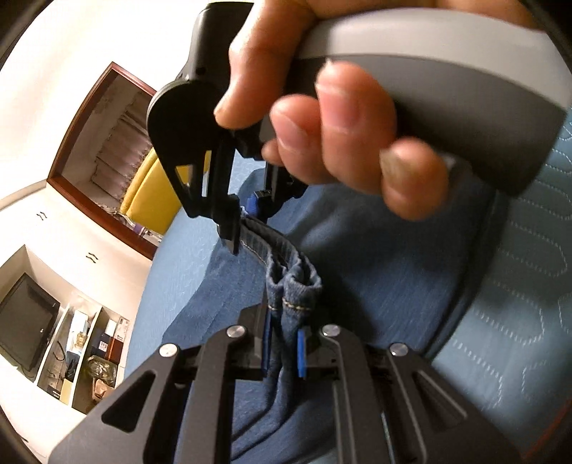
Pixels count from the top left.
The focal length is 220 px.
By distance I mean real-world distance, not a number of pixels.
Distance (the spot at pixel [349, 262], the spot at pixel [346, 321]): 3.9 cm
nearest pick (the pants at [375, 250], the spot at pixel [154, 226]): The pants at [375, 250]
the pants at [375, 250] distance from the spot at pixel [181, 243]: 65.2 cm
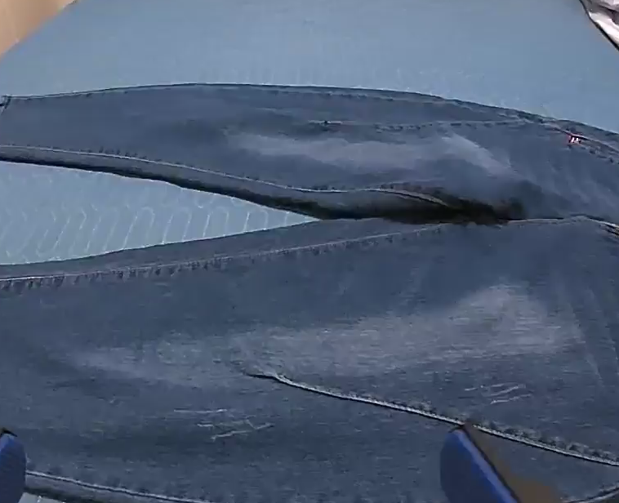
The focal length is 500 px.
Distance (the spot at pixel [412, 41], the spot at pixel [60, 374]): 76.9 cm
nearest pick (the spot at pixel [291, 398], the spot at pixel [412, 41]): The spot at pixel [291, 398]
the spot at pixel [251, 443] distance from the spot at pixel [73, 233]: 28.0 cm
